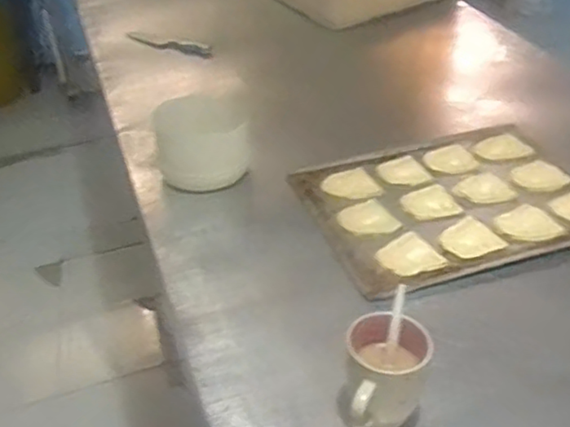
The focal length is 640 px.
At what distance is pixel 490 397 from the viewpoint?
74.7cm

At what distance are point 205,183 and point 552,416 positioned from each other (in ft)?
2.045

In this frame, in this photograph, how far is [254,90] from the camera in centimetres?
168.4

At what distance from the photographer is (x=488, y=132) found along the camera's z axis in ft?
3.967

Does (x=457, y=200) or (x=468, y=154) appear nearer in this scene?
(x=457, y=200)

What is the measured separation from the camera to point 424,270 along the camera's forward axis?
91.3 centimetres

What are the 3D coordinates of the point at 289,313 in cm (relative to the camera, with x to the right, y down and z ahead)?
(0.6, 13.1, 84.9)

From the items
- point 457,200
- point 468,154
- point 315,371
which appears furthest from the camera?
point 468,154

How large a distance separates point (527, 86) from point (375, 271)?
28.38 inches

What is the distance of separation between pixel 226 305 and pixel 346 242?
0.682 ft

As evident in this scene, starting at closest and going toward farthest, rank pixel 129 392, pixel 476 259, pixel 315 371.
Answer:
pixel 315 371
pixel 476 259
pixel 129 392

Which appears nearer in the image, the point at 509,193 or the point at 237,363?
the point at 237,363

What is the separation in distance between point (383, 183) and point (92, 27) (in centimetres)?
117.3

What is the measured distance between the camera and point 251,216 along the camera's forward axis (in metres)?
1.045

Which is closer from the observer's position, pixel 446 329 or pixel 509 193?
pixel 446 329

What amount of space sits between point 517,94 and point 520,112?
0.186ft

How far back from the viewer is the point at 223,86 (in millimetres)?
1595

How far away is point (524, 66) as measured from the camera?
55.78 inches

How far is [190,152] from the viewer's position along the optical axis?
1079 millimetres

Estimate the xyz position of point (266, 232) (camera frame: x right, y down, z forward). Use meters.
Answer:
(-0.030, 0.030, 1.010)

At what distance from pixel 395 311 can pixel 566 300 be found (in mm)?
322

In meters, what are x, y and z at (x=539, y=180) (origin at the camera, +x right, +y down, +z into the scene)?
(0.423, -0.055, 1.084)

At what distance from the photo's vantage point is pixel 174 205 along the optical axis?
1065 mm
